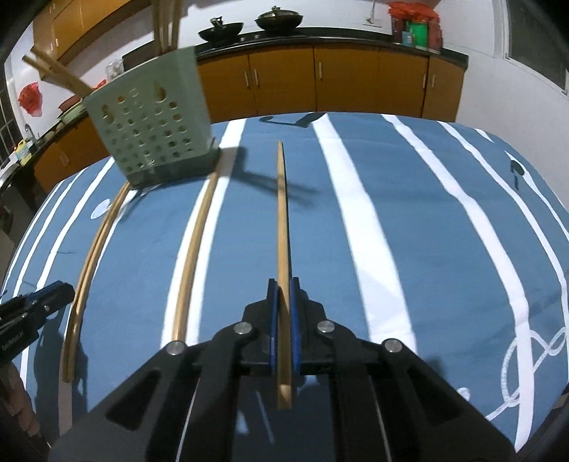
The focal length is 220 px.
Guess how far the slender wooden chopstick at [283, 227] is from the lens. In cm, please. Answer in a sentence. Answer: From the viewpoint of this photo, the slender wooden chopstick at [283, 227] is 16.3 cm away.
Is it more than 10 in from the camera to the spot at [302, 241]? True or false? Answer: False.
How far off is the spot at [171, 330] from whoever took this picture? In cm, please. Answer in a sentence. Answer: In camera coordinates, the spot at [171, 330] has a depth of 12.1 cm.
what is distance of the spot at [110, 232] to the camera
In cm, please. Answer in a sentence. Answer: From the viewpoint of this photo, the spot at [110, 232] is 18.9 cm away.
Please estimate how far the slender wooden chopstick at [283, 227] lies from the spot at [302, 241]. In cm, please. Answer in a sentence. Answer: In the real scene, the slender wooden chopstick at [283, 227] and the spot at [302, 241] are separated by 1.8 cm, point to point.
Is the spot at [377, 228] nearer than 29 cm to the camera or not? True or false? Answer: True.
